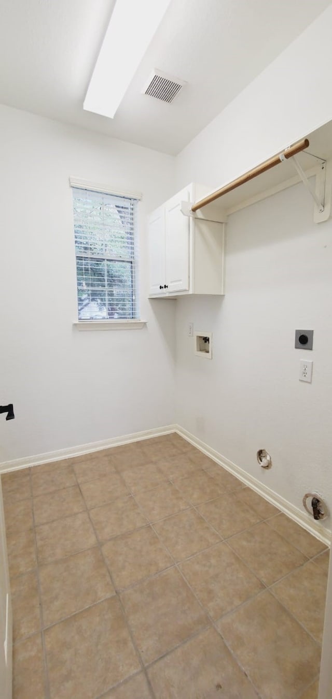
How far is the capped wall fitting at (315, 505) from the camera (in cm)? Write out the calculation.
Edge pixels: (306, 493), (323, 519)
True span ≈ 17.8 cm
Span in pixels = √((323 − 306)² + (519 − 493)²) = 31 px
Focal length ≈ 280 px
Depth = focal length × true span / span in pixels = 280 × 17.8 / 31 = 160.8 cm
